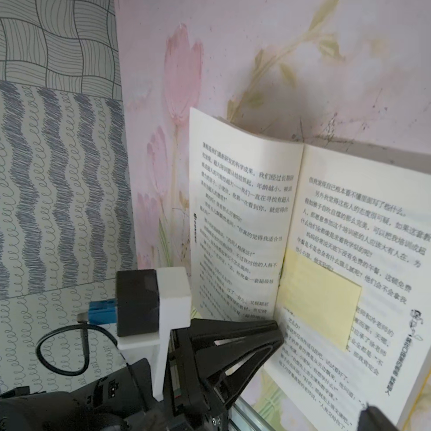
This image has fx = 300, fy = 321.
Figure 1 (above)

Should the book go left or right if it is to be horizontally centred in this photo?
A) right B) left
B
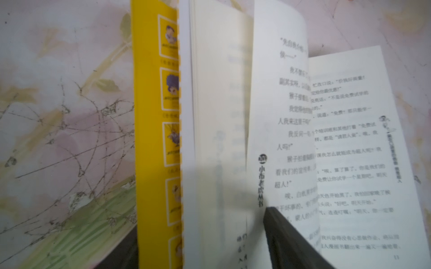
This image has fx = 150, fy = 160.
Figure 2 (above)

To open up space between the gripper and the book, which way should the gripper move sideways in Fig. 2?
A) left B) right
A
